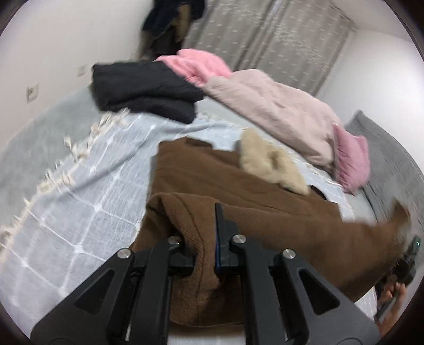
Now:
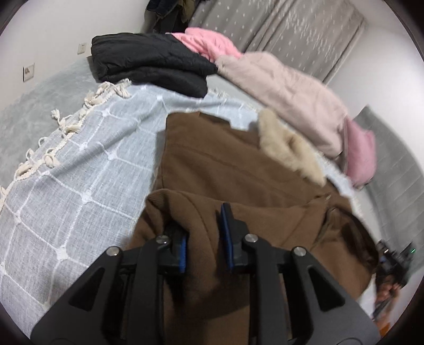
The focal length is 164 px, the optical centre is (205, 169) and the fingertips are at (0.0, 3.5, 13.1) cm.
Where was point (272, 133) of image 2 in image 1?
[252, 151]
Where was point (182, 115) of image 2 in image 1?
[170, 143]
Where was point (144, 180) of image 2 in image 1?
[141, 195]
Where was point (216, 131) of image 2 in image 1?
[198, 155]
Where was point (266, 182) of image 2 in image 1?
[242, 194]
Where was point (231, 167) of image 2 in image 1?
[208, 183]
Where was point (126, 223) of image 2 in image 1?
[128, 227]
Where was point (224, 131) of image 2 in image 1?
[205, 154]
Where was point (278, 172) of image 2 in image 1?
[256, 185]
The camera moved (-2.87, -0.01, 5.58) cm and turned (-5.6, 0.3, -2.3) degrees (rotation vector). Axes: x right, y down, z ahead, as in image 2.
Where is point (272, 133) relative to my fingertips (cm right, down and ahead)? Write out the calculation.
Match in image 1: (252, 151)
Lens distortion: too large to triangulate
Estimated depth ≈ 31.5 cm
Right of the camera ≈ 13.8 cm
Down from the camera ≈ -7.3 cm
From the fingertips = (right, down, depth) − fingertips = (13.8, -7.3, 31.5) − (0.0, 3.5, 13.1) = (13.8, -10.8, 18.4) cm
Between the fingers? no
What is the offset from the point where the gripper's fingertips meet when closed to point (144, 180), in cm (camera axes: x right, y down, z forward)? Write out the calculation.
Match in image 1: (141, 195)
Lens distortion: small
With the camera's turn undone = (141, 195) rotated by (5.6, -0.3, 2.3) degrees = (140, 176)
Shift in x = 140 − 144 = -4 px, too small to triangulate
Estimated depth ≈ 19.0 cm
Right of the camera ≈ -7.6 cm
Down from the camera ≈ 1.4 cm
From the fingertips = (right, down, depth) − fingertips = (-7.6, 1.4, 19.0) − (0.0, 3.5, 13.1) = (-7.6, -2.1, 5.9) cm
Between the fingers? no
